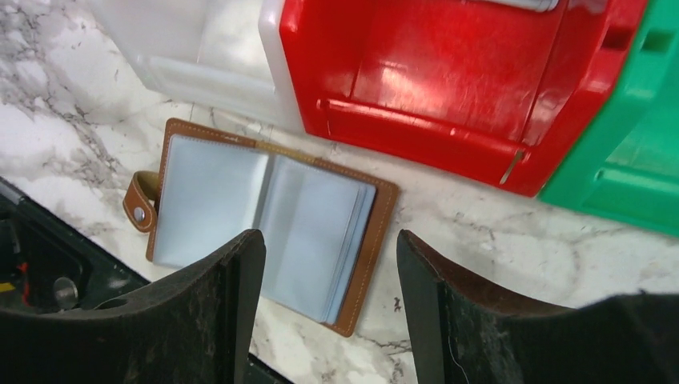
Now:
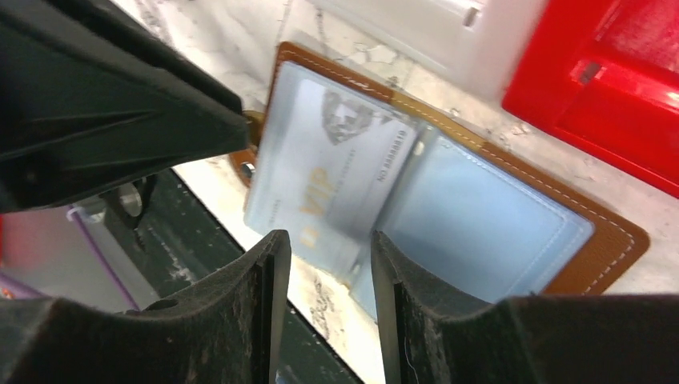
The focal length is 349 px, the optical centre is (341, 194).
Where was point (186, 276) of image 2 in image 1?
hidden
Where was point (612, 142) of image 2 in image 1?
[353, 135]
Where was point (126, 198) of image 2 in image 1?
[59, 294]
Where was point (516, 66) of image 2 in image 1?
[299, 110]
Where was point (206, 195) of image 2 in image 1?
[140, 265]
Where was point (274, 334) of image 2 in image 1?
on the gripper
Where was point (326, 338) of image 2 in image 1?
[256, 354]
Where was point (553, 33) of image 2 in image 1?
[301, 90]
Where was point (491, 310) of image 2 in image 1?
on the gripper
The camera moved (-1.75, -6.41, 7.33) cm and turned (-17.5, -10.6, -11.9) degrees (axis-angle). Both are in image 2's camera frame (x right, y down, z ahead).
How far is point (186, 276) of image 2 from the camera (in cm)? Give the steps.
In image 1: hidden, so can't triangulate
Estimated depth ≈ 27.8 cm
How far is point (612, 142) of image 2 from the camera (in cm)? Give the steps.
In image 1: (353, 135)
Lens distortion: small
Corrected for the turn = (353, 135) rotated by (17.5, 10.6, 11.9) degrees = (450, 24)
Parallax in x = 450 − 612 = -162 px
Pixels from centre = 450 − 341 = 109 px
Depth = (focal length × move right − pixels from centre × move ahead) / parallax = (349 × (-1.75) − 109 × 7.33) / (-162) = (-610.75 − 798.97) / (-162) = -1409.72 / (-162) = 8.7 cm
